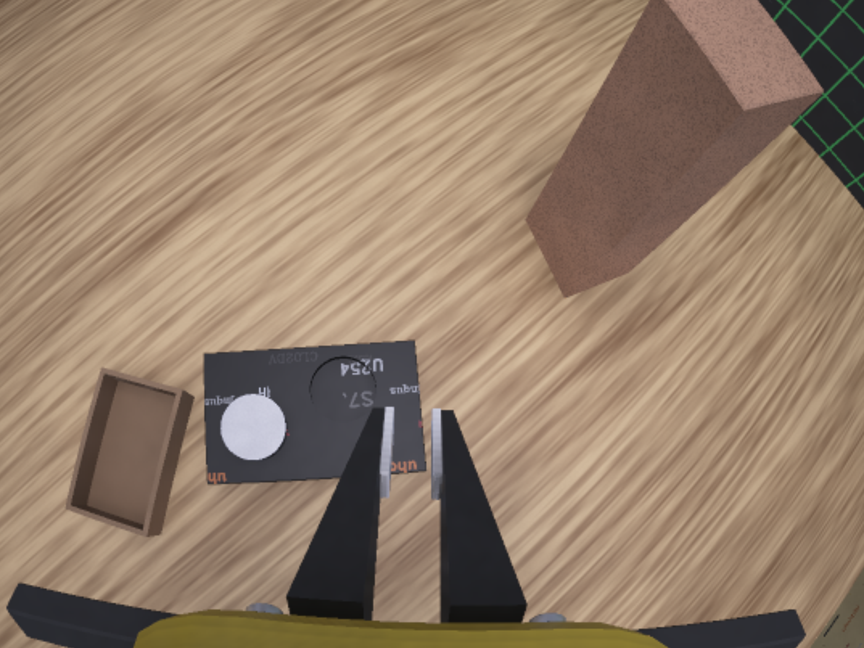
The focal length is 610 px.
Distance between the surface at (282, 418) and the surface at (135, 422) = 7.8 cm
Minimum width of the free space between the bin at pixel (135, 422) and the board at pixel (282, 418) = 0.7 cm
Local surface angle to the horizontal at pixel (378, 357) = 0 degrees
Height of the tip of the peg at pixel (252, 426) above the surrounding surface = 0.8 cm
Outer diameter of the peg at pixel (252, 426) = 3.0 cm
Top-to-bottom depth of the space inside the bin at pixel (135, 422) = 1.8 cm
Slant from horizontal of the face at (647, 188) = 90 degrees
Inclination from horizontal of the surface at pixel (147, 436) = 0 degrees
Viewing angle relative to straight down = 17 degrees
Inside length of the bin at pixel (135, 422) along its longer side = 6.5 cm
